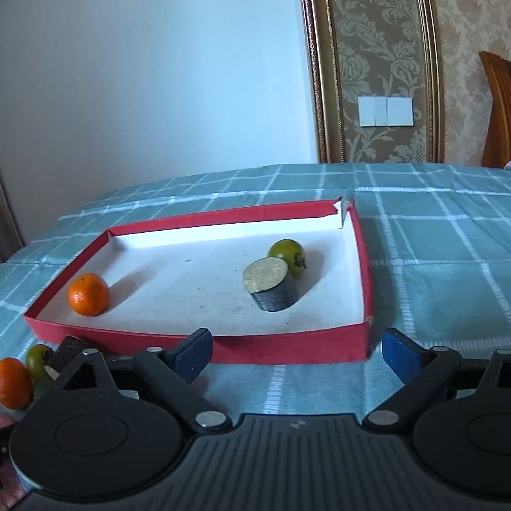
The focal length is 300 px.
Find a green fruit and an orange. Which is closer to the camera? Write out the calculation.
Green fruit: pixel (288, 250), depth ≈ 24.0 cm
Orange: pixel (87, 297), depth ≈ 21.7 cm
Compare the depths: 21.7 < 24.0
Closer: orange
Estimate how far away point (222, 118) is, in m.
0.776
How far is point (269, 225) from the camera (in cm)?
32.4
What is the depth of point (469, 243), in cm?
28.3
